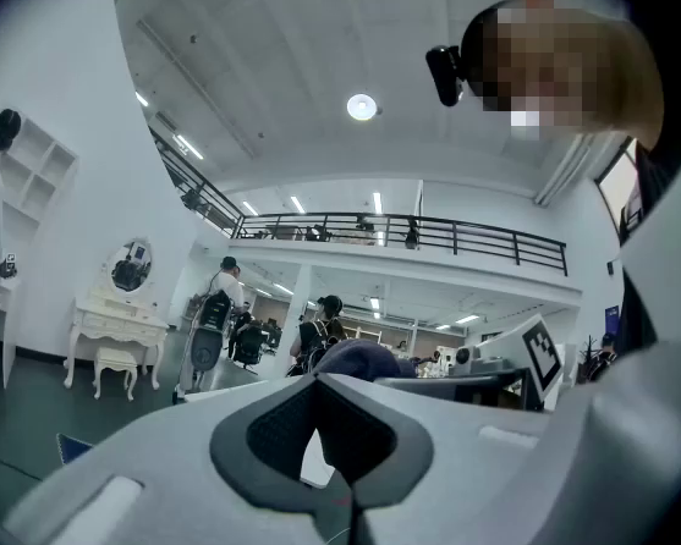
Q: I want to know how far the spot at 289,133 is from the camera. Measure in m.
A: The spot at 289,133 sits about 4.259 m away.
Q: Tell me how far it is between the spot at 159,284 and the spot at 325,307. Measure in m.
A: About 2.054 m apart.
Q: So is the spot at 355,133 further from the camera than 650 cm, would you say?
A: No.
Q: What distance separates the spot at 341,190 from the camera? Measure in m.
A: It's 5.787 m away.
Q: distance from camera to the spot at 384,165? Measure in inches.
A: It's 168.7 in away.
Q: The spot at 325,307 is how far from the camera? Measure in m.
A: It's roughly 1.525 m from the lens.
